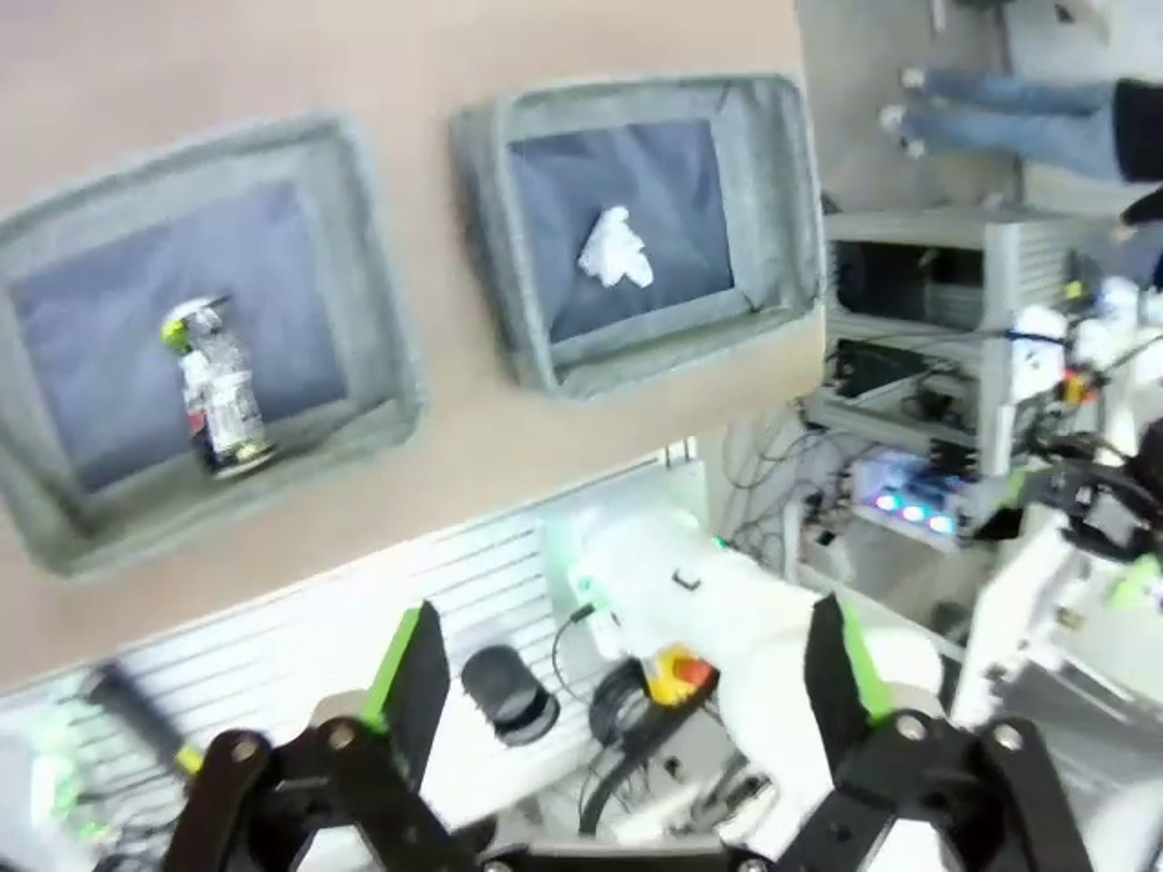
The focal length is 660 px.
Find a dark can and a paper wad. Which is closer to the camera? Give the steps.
Dark can: at (209, 382), depth ≈ 35.9 cm
Paper wad: at (616, 246), depth ≈ 50.3 cm
Comparison: 35.9 < 50.3
Closer to the camera: dark can
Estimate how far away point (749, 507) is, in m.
2.046
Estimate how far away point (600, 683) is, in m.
0.863
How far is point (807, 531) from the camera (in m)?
2.190
